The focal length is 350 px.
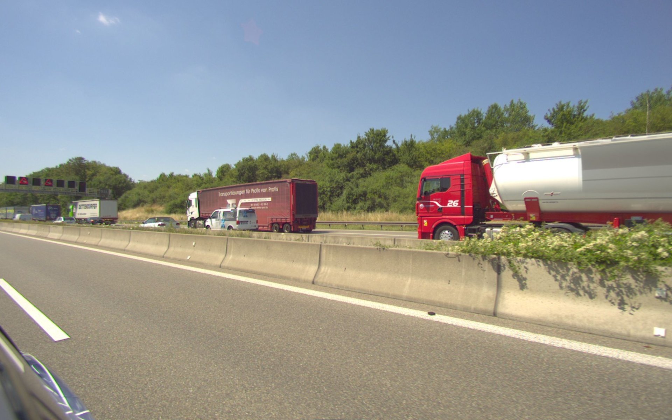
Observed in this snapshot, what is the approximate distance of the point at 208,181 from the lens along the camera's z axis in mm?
79699

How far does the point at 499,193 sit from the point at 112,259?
14919 mm

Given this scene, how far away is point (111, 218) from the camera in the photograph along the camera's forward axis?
176 ft

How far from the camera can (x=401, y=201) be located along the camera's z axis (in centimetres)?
3909

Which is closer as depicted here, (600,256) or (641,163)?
(600,256)

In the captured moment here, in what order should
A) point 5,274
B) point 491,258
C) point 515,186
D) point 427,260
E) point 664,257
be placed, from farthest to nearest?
point 515,186 > point 5,274 > point 427,260 > point 491,258 > point 664,257

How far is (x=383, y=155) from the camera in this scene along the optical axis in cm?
4973

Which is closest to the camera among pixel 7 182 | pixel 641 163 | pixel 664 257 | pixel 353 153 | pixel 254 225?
pixel 664 257

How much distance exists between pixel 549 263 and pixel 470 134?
53513 millimetres

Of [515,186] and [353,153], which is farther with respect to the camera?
[353,153]

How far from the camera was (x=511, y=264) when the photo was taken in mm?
4881

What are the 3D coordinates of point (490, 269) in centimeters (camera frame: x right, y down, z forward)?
(230, 85, 504)

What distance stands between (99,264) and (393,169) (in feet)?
121

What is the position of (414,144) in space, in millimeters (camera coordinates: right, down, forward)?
(12317, -9113, 51147)

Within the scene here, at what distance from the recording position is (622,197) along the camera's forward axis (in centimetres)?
1068

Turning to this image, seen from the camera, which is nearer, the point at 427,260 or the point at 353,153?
the point at 427,260

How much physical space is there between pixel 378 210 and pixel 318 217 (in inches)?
587

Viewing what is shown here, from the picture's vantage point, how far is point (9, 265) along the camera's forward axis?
1070cm

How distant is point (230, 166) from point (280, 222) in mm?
56595

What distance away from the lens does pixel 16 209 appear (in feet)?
244

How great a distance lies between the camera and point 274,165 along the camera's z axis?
215 ft

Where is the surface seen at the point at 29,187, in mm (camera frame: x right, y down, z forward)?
(-58673, -4055, 68077)

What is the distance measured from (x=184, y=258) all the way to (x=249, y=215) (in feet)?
43.8
